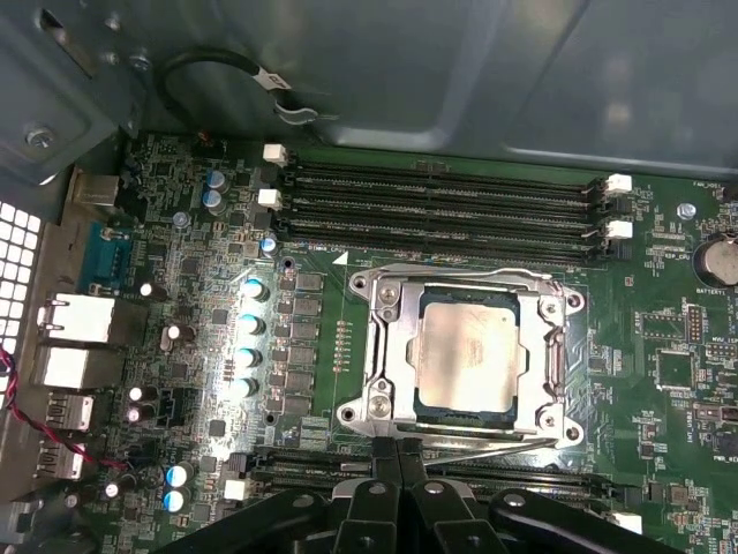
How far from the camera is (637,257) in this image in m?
0.204

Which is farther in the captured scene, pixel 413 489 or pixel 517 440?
pixel 517 440

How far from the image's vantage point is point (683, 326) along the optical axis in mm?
199

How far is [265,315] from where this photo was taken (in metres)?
0.196

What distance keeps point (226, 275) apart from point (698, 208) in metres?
0.216

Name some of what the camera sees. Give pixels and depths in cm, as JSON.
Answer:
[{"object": "cpu cover", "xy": [386, 359], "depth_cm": 18.9}, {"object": "thin locking lever", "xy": [490, 454], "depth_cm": 18.6}]

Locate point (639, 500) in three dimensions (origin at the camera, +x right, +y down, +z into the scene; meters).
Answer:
(0.102, 0.081, 0.169)

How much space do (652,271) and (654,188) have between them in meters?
0.040

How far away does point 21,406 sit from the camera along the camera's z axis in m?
0.160

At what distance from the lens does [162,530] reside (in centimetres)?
18.1

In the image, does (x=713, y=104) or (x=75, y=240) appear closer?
(x=713, y=104)

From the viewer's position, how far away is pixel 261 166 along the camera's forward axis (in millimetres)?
209

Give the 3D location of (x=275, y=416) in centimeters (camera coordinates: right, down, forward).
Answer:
(-3.8, 5.5, 19.0)

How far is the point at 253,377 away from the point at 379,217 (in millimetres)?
88

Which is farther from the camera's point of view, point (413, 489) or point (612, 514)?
point (612, 514)

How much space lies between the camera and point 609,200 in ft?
0.634

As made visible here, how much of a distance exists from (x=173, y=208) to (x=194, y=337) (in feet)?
0.194

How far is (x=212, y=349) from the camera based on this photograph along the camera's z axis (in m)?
0.194
